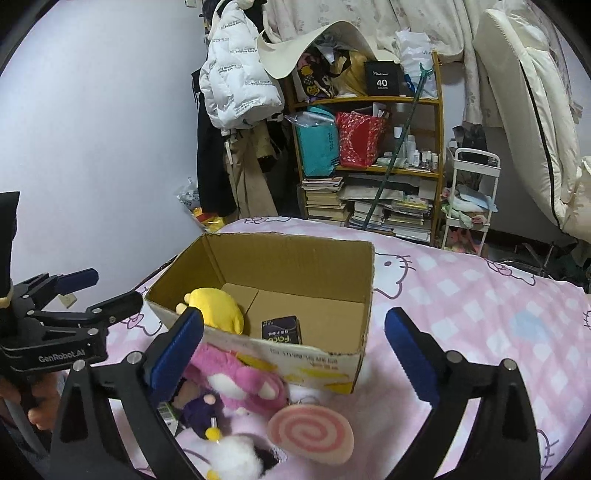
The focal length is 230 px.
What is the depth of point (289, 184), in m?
1.24
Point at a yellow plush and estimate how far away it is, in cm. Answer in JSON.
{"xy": [216, 308], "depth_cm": 25.3}
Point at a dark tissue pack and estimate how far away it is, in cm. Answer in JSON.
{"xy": [281, 329], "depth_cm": 27.5}
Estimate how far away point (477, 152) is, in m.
0.55
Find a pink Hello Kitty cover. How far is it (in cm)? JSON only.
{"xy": [480, 295], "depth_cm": 27.8}
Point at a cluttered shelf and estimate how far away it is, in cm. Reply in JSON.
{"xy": [369, 148], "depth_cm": 90.4}
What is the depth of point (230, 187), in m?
1.12
